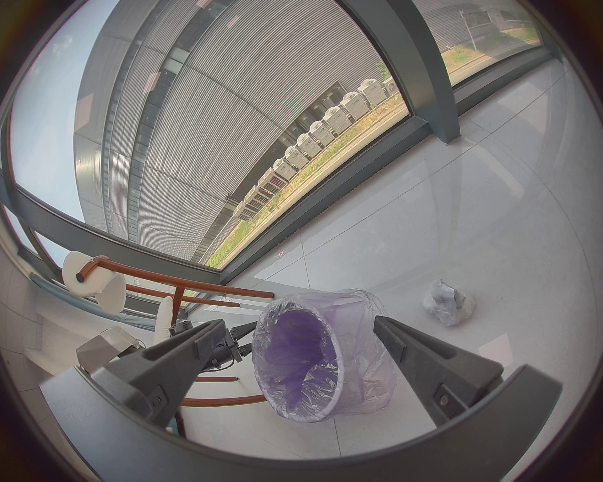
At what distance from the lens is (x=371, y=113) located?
39.1 cm

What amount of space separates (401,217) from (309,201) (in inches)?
13.18

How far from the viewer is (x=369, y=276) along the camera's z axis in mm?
417

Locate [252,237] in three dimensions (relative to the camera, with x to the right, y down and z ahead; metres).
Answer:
(-0.247, -0.022, 0.820)

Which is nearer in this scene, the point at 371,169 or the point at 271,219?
the point at 371,169

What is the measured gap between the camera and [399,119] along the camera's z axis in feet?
1.289

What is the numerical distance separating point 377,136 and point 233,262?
96.7 cm

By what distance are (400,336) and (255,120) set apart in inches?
21.32

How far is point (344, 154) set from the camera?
19.90 inches

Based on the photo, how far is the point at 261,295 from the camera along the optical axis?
2.098 ft

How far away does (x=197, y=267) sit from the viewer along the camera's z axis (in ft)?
3.153

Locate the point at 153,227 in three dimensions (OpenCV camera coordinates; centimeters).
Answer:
(-76.0, -7.4, 65.8)

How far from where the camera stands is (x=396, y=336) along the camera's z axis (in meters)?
0.067

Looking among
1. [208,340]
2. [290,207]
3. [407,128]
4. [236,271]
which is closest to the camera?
[208,340]

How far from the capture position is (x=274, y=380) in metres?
0.256

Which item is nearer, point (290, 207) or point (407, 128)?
point (407, 128)

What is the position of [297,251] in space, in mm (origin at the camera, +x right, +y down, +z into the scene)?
(-13, 38, 653)

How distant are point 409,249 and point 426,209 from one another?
4.45 inches

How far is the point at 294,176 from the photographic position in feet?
1.867

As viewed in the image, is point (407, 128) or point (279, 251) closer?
point (407, 128)

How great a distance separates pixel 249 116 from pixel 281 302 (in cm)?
48.6

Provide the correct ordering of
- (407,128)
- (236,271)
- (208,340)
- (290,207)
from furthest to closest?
1. (236,271)
2. (290,207)
3. (407,128)
4. (208,340)

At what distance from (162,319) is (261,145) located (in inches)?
23.77
